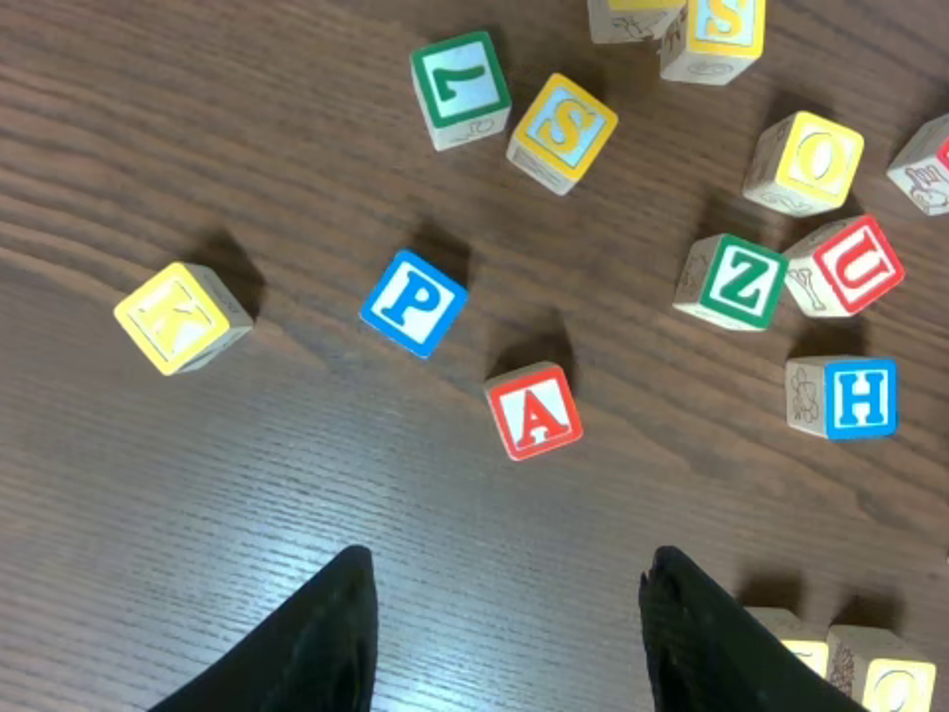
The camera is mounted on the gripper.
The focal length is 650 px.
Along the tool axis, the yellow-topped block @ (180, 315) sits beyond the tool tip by 5.5 inches.
